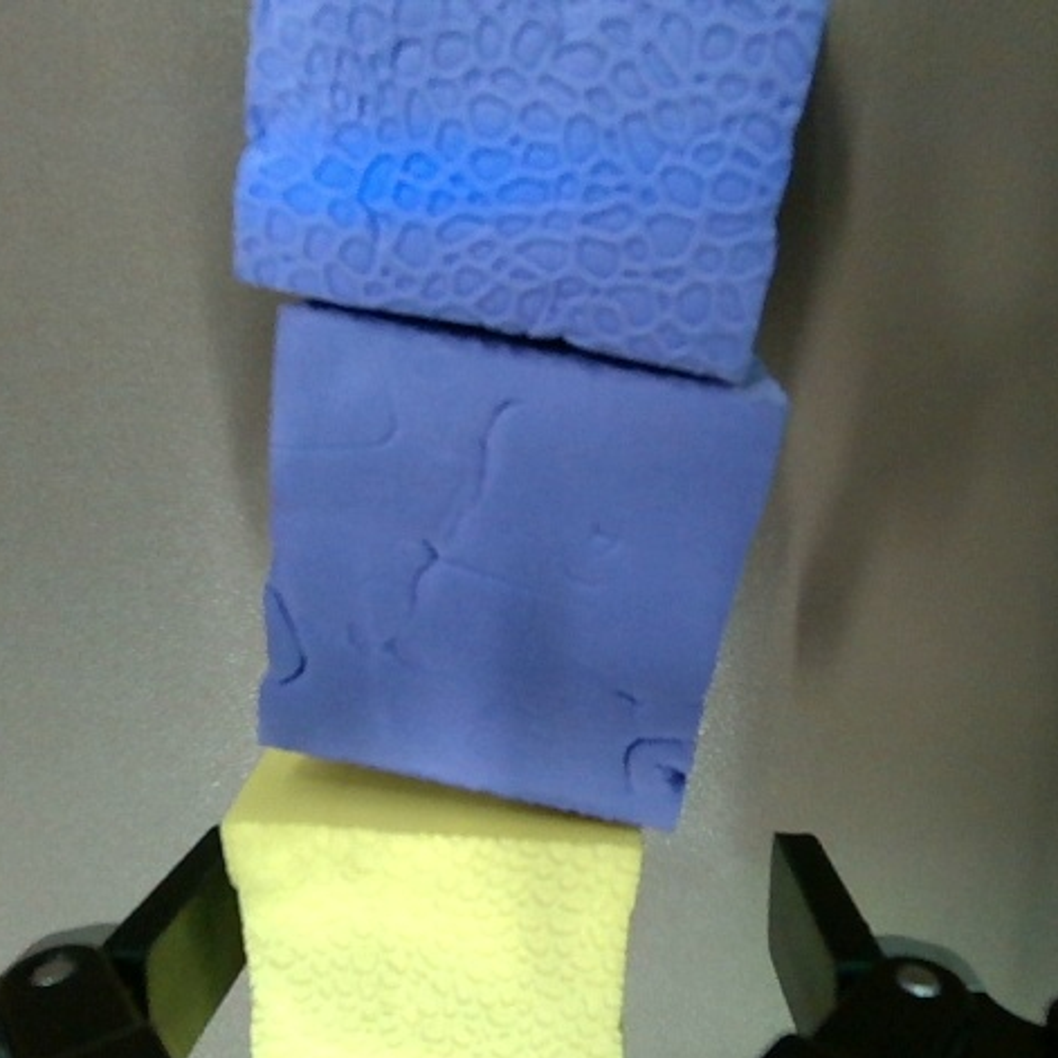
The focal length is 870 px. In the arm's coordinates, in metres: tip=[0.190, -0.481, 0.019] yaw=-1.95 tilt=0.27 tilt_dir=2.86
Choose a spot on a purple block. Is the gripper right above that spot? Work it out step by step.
Purple block: pixel (515, 522)
Going straight down, the gripper lands at: (516, 877)
Error right in the image ~ 0.004 m
Error up in the image ~ 0.082 m
Image right, in the arm's axes = (cos(yaw), sin(yaw)) = (cos(-1.95), sin(-1.95)) = (-0.370, -0.929)
Image up, in the arm's axes = (-sin(yaw), cos(yaw)) = (0.929, -0.370)
Move = error right * image right + error up * image up = 0.004 * (-0.370, -0.929) + 0.082 * (0.929, -0.370) = (0.075, -0.034) m
New position = tip + move = (0.190, -0.481) + (0.075, -0.034) = (0.265, -0.515) m
Distance to move = sqrt(0.075**2 + (-0.034)**2) = 0.082 m
Lined up (within 0.02 m)? 0.082 >= 0.02, so no
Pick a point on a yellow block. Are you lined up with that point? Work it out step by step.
Yellow block: pixel (436, 931)
Going straight down, the gripper lands at: (516, 877)
Error right in the image ~ -0.010 m
Error up in the image ~ 0.020 m (measured in the arm's xy plane; from this camera angle, the point appears below the landing spot)
Image right, in the arm's axes = (cos(yaw), sin(yaw)) = (cos(-1.95), sin(-1.95)) = (-0.370, -0.929)
Image up, in the arm's axes = (-sin(yaw), cos(yaw)) = (0.929, -0.370)
Move = error right * image right + error up * image up = -0.010 * (-0.370, -0.929) + 0.020 * (0.929, -0.370) = (0.022, 0.002) m
New position = tip + move = (0.190, -0.481) + (0.022, 0.002) = (0.212, -0.479) m
Distance to move = sqrt(0.022**2 + 0.002**2) = 0.022 m
Lined up (within 0.02 m)? 0.022 >= 0.02, so no
